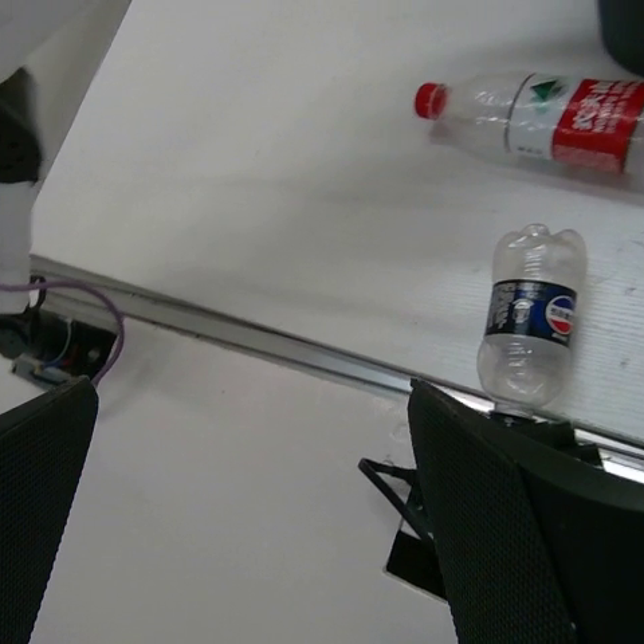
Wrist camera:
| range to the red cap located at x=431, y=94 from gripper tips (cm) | 43.2 |
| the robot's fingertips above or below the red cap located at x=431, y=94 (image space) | below |
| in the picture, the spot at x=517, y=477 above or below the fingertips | below |
